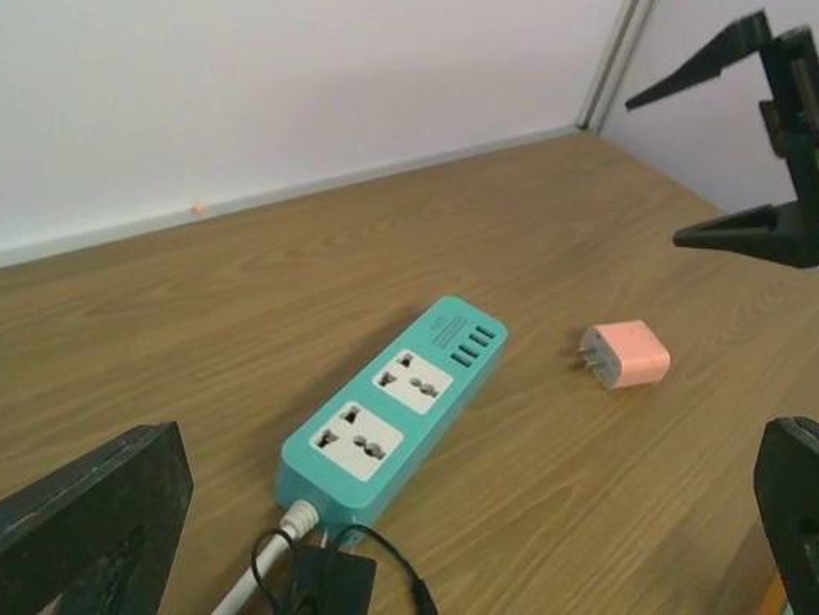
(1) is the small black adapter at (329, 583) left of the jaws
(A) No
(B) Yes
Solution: B
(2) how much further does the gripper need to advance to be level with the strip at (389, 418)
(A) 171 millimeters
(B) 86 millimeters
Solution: A
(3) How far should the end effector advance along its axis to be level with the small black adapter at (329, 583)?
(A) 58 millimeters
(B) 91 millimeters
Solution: B
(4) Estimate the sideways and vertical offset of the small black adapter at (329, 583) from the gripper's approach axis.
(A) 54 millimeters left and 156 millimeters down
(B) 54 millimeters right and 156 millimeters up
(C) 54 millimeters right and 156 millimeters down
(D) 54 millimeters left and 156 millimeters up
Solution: A
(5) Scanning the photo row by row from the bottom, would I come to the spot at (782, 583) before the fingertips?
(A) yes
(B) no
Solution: A
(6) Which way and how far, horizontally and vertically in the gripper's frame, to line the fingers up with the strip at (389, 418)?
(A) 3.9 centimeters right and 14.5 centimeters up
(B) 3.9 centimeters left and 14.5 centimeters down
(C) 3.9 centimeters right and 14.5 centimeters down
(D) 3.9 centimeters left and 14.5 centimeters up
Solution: B
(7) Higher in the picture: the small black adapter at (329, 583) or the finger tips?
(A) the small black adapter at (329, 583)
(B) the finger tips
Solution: B
